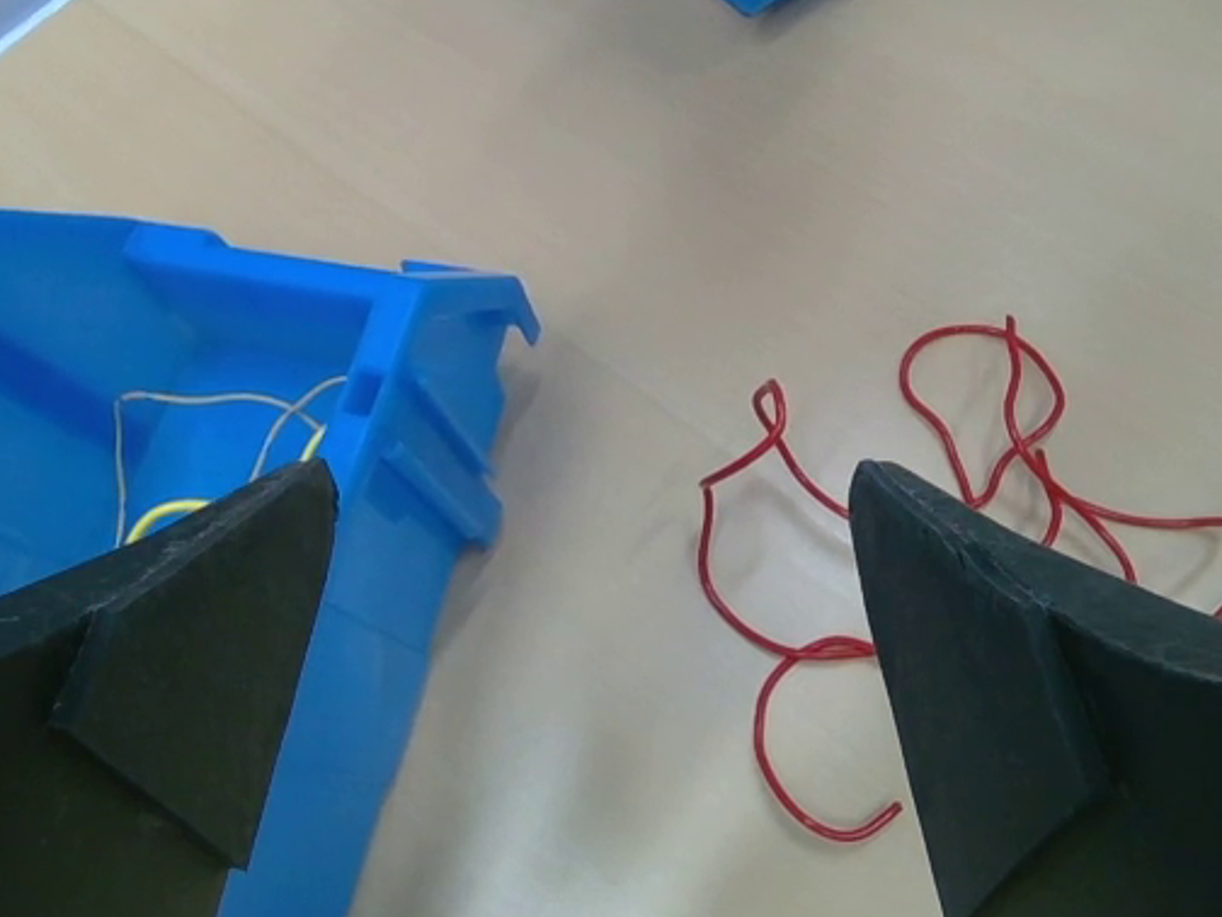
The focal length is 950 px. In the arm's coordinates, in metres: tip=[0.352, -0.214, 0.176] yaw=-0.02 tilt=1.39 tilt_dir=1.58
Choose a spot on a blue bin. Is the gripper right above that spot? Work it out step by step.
Blue bin: pixel (8, 326)
Spot straight below the gripper: (686, 674)
Gap right in the picture ≈ -0.194 m
Gap up in the picture ≈ 0.091 m
Picture right, in the arm's axes = (cos(yaw), sin(yaw)) = (cos(-0.02), sin(-0.02)) = (1.000, -0.020)
Picture up, in the arm's axes = (-sin(yaw), cos(yaw)) = (0.020, 1.000)
Move = gap right * picture right + gap up * picture up = -0.194 * (1.000, -0.020) + 0.091 * (0.020, 1.000) = (-0.192, 0.095) m
Target = tip + move = (0.352, -0.214) + (-0.192, 0.095) = (0.160, -0.119) m
Distance to move = sqrt((-0.192)^2 + 0.095^2) = 0.214 m
Lined up (within 0.02 m)? 0.214 >= 0.02, so no
